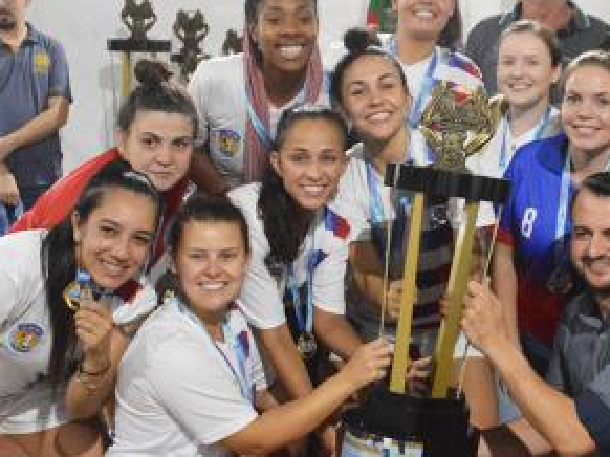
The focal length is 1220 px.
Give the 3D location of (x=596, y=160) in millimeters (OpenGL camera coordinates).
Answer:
(689, 164, -2833)

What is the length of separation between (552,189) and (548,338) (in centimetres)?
41

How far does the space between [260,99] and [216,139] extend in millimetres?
185

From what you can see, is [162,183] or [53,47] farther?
[53,47]

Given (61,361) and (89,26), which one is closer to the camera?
(61,361)

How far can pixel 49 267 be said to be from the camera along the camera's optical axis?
2.64 meters

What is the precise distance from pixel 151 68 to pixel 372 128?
93cm

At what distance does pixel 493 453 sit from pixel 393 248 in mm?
558

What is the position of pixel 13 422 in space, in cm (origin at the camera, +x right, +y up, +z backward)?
(-66, -45, -293)

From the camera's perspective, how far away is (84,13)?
6.70 m

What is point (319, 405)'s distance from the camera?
8.41 ft

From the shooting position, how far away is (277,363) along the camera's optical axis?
2900 mm

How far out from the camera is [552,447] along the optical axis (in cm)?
253

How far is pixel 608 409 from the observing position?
2.46 metres

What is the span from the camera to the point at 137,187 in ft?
8.57

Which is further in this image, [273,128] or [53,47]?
[53,47]

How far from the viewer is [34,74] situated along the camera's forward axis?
19.8 ft

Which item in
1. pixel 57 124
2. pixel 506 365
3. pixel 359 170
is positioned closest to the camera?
pixel 506 365

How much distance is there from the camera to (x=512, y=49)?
9.88 ft

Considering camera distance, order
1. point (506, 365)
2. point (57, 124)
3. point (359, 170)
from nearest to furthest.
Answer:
point (506, 365) < point (359, 170) < point (57, 124)

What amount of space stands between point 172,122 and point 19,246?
499mm

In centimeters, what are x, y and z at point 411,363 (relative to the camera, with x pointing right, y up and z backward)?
(23, -30, -265)

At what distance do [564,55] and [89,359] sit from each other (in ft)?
5.57
